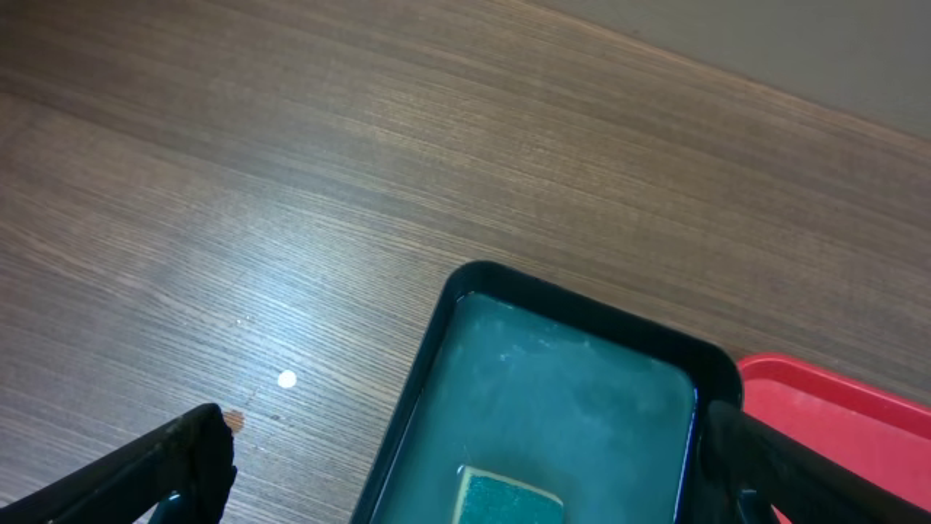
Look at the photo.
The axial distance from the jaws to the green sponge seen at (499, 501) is 3.9 in.
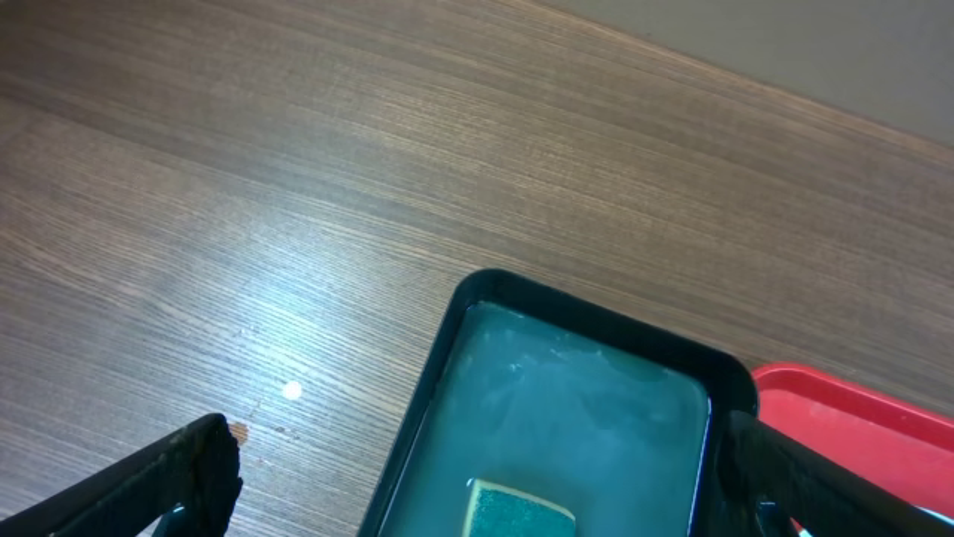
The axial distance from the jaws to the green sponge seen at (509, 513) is 3.9 in.
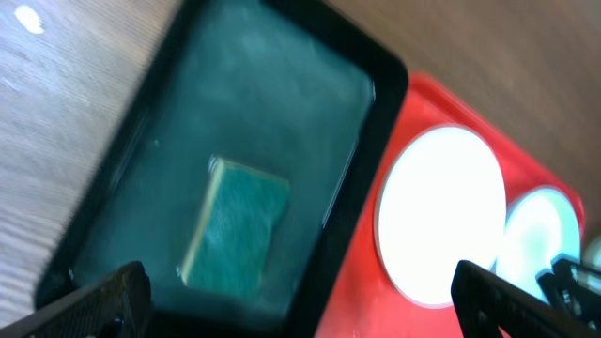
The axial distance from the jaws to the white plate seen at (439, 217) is 8.2 in.
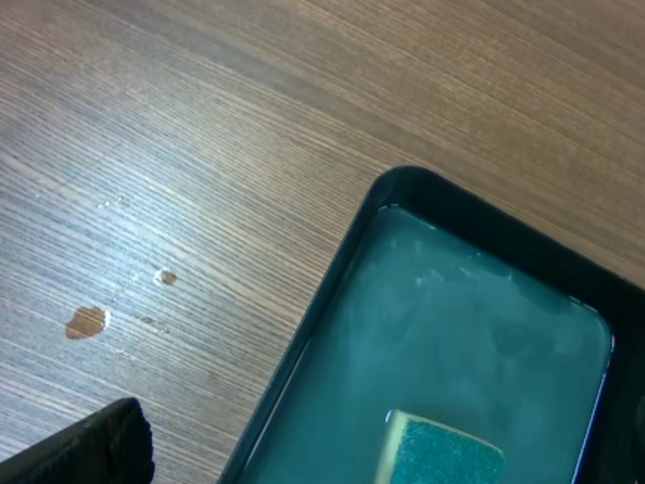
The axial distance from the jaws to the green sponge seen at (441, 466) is 3.6 in.
